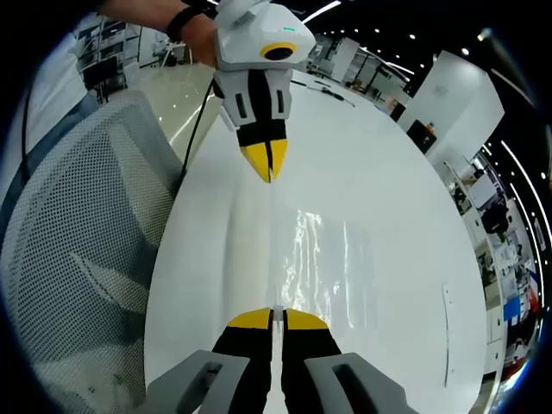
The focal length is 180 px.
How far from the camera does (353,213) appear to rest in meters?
0.319

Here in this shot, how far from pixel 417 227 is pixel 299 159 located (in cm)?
35.2

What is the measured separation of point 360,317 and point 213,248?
0.220 meters

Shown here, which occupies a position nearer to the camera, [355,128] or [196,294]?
[196,294]

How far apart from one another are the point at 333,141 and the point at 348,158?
0.074 m

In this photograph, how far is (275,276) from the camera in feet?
0.709

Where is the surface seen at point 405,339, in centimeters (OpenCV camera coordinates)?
(22.2, 20.6, 20.4)

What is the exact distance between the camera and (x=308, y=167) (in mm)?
351

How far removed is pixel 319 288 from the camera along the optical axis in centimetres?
22.2

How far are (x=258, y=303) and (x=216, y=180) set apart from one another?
188 mm

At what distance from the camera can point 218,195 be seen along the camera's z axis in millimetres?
255

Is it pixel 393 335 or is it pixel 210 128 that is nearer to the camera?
pixel 393 335

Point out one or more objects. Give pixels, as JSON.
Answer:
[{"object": "mesh chair", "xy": [69, 249]}]

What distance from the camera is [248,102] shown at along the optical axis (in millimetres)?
133

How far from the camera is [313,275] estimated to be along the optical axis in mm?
231

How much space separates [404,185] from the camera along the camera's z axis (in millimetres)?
472

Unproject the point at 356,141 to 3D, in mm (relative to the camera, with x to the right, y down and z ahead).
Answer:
(261, -257, 518)

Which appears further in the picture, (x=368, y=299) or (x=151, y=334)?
(x=368, y=299)
